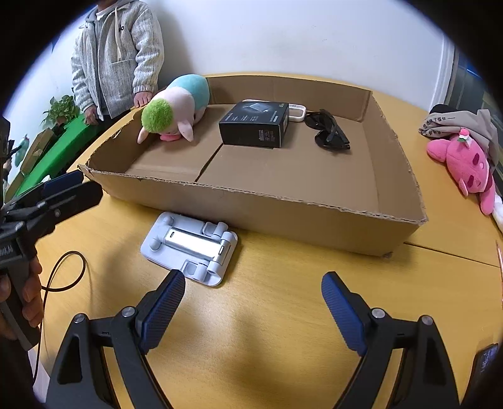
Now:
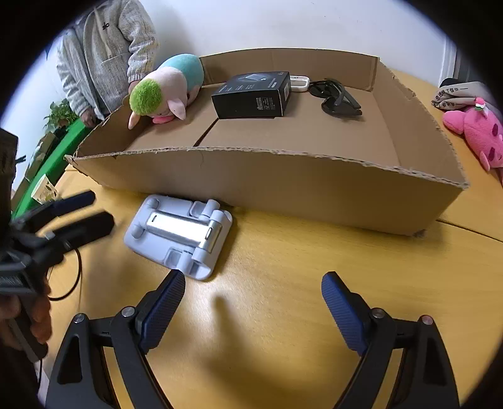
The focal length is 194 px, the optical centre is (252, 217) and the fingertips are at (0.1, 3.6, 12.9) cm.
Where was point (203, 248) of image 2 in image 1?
[216, 261]
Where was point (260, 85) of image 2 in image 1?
[262, 117]
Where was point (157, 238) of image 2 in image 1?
[174, 250]
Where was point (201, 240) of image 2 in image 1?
[215, 255]
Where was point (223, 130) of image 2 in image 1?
[227, 156]
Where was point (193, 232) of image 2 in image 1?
[207, 248]
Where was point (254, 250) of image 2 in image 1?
[254, 264]
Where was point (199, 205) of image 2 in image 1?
[210, 226]
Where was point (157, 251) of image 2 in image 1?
[174, 262]
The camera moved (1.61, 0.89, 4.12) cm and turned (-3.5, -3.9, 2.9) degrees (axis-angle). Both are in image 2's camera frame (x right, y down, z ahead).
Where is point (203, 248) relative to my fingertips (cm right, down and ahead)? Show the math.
Match in image 1: (216, 261)
Lens distortion: small
Without the rotation = (216, 261) rotated by (3.5, 3.9, -2.9) degrees = (232, 250)
Disparity in x = 232 - 203 = 29 px
Pixels from centre = 232 - 252 = -20 px
Depth = (focal length · move right - pixels from centre · move ahead) / disparity = (194 · 1.61 - (-20) · 4.12) / 29 = (312.34 - (-82.4)) / 29 = 394.74 / 29 = 13.6 cm
Right of the camera ≈ -3.6 cm
Down from the camera ≈ 2.2 cm
Offset = (right, down, depth) - fingertips = (-3.6, 2.2, 13.6) - (0.1, 3.6, 12.9) = (-3.7, -1.4, 0.7) cm
Between the fingers? maybe
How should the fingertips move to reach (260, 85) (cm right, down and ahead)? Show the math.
Match in image 1: (262, 117)
Lens distortion: too large to triangulate
Depth ≈ 22.1 cm
Right of the camera ≈ 1.0 cm
Down from the camera ≈ -18.2 cm
Offset = (right, down, depth) - fingertips = (1.0, -18.2, 22.1) - (0.1, 3.6, 12.9) = (0.9, -21.8, 9.2) cm
Between the fingers? no
